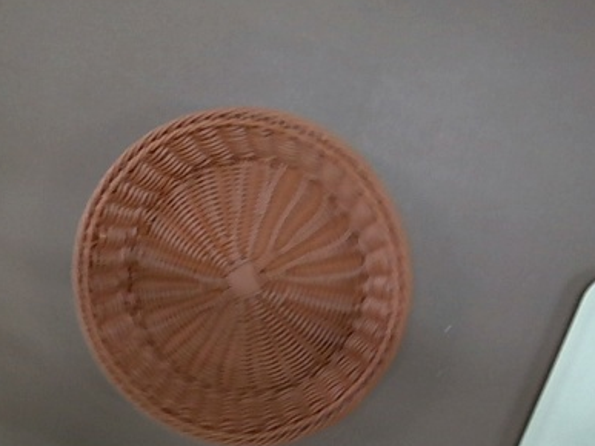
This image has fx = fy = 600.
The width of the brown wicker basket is 11.5 inches.
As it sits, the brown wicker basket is 2.3 inches tall.
